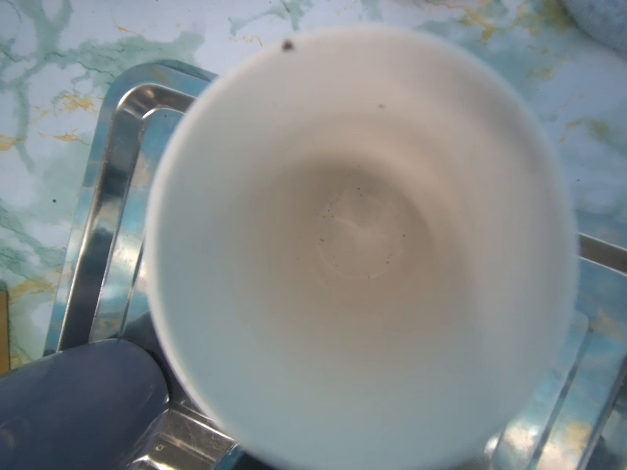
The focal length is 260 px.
**In this picture, how far from the camera is the spot at x=149, y=335?
[a] 19 centimeters
[b] 36 centimeters**
[a]

**In this picture, how far from the camera is the spot at x=82, y=49?
[a] 85 centimeters
[b] 19 centimeters
[c] 40 centimeters**
[b]

**In this picture, how far from the camera is the spot at x=179, y=64?
[a] 17 centimeters
[b] 37 centimeters
[c] 8 centimeters**
[a]

**In this picture, how far from the camera is the spot at x=571, y=96?
[a] 6 centimeters
[b] 12 centimeters**
[b]

**In this picture, how far from the camera is the spot at x=34, y=231?
[a] 5 centimeters
[b] 21 centimeters
[c] 10 centimeters
[d] 3 centimeters**
[b]

**In this picture, how far from the camera is the spot at x=192, y=95?
[a] 8 centimeters
[b] 2 centimeters
[c] 4 centimeters
[d] 16 centimeters**
[d]

**Depth reading at the spot at x=533, y=439?
[a] 14 centimeters
[b] 8 centimeters**
[a]

**Give me the direct distance from the spot at x=192, y=95 to the spot at x=149, y=335.
[a] 15 centimeters
[b] 36 centimeters
[c] 23 centimeters
[d] 10 centimeters**
[a]

